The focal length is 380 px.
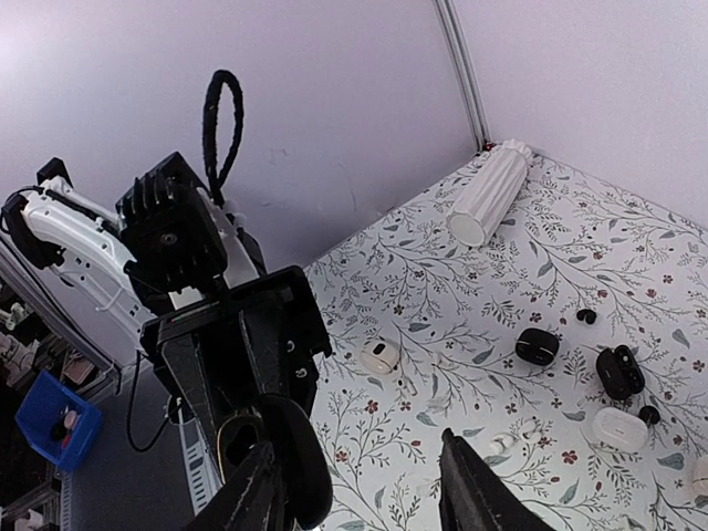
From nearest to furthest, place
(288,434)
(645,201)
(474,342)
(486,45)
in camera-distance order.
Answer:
(288,434) → (474,342) → (645,201) → (486,45)

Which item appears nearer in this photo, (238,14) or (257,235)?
(238,14)

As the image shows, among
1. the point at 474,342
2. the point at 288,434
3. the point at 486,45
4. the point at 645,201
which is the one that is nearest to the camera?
the point at 288,434

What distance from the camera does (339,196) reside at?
784 millimetres

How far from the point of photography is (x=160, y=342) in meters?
0.170

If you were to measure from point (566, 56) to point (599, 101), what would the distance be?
9.3cm

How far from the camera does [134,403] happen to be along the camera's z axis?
0.635 m

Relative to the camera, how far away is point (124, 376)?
706 mm

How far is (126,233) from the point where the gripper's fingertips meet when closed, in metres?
0.115

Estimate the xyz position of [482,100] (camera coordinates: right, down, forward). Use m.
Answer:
(0.294, -0.375, 0.780)

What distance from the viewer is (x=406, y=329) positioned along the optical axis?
543 millimetres

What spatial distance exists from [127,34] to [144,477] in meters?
0.733

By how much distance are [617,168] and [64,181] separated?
835mm

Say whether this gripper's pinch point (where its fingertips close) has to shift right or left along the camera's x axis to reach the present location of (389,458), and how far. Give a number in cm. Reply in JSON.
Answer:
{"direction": "right", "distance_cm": 4.0}

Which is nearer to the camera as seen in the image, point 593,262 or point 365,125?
point 593,262

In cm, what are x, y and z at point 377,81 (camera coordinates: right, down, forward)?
(4.6, -36.6, 70.0)

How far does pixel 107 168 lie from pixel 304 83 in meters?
0.388

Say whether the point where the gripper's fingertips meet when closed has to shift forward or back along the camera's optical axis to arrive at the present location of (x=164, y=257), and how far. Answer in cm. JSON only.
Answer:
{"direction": "forward", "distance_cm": 5.1}

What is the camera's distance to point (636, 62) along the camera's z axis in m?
0.393

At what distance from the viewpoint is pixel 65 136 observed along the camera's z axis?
483 millimetres

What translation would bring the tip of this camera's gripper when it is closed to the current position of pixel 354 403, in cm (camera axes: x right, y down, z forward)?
(-0.2, 13.6, 39.0)

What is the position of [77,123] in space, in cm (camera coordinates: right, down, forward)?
(-46.5, -23.4, 48.4)

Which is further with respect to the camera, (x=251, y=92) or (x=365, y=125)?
(x=365, y=125)

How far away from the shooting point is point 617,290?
0.435 meters

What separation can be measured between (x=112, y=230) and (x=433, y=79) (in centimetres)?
70.0

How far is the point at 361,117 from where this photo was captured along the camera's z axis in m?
0.722

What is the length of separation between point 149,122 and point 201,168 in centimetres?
12.9
